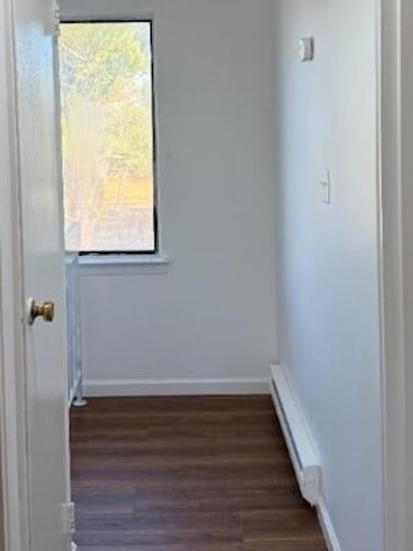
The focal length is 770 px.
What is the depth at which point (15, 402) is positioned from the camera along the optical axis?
1.81 m

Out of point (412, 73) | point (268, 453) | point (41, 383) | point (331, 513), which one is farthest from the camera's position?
point (268, 453)

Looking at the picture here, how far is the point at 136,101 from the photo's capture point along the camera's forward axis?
4061 mm

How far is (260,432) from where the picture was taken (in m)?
3.80

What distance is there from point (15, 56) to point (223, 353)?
278cm

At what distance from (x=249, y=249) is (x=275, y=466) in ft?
4.02

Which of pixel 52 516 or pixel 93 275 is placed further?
pixel 93 275

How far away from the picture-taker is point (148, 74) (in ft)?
13.2

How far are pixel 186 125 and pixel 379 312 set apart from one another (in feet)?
7.86

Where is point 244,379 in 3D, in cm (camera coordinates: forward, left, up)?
(433, -20, -55)

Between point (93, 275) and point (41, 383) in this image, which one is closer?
point (41, 383)

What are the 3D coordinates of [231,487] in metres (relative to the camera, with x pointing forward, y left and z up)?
(3.26, -0.10, -0.83)

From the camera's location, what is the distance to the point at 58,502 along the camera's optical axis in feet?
7.81

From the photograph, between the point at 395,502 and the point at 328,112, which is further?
the point at 328,112

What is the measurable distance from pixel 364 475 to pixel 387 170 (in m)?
0.87

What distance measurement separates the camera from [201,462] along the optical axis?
3.49 metres

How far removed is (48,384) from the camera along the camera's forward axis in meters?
2.21

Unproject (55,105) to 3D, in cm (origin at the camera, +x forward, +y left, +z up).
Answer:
(233, 47, 53)

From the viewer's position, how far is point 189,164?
13.5 ft

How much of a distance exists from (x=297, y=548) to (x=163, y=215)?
191 centimetres

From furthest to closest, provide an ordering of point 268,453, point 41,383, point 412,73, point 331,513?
point 268,453
point 331,513
point 41,383
point 412,73

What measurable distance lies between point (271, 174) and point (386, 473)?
242 centimetres

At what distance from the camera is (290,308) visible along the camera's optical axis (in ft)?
12.2
